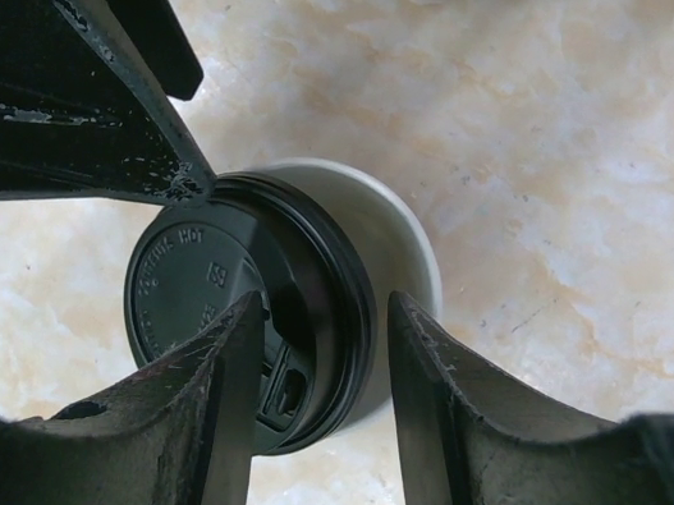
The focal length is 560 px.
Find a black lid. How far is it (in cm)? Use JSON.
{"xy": [251, 243], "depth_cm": 15.2}
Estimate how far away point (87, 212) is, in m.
0.279
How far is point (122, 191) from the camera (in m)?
0.138
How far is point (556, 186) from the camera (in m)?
0.253
